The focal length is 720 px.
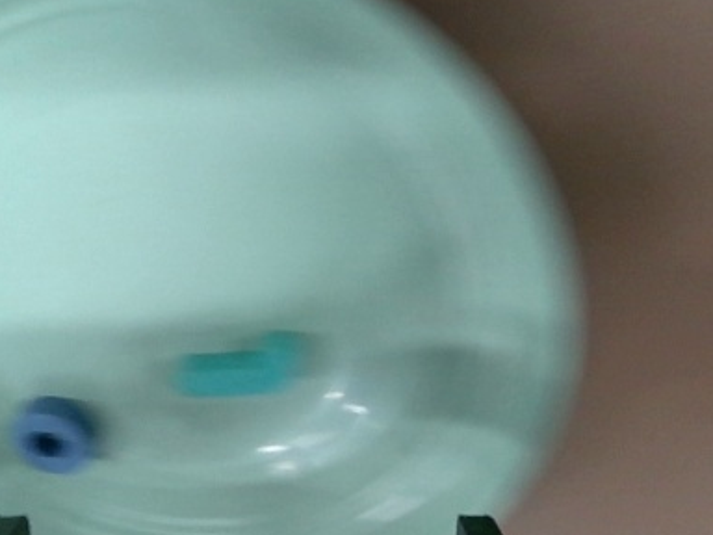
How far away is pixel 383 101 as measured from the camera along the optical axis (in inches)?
6.04

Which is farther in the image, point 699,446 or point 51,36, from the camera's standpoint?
point 699,446

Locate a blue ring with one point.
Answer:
[52, 433]

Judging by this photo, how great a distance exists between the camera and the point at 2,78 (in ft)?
0.516

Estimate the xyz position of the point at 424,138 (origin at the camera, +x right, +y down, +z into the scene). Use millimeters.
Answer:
(14, -28, 156)

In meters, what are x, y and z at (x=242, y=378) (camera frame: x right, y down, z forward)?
(-0.031, 0.030, 0.195)

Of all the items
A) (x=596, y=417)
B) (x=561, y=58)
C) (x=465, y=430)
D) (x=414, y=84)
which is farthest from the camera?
(x=596, y=417)

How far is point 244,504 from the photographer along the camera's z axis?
8.57 inches

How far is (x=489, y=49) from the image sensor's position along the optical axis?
165 millimetres

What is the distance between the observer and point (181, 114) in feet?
0.537

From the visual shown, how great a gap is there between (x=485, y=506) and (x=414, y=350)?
4.4 centimetres

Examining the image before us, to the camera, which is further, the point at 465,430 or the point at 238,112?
the point at 465,430

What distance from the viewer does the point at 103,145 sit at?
0.167 m

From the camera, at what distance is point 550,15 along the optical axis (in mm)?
162

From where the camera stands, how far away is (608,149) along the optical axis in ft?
0.581

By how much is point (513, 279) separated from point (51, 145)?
0.114 meters
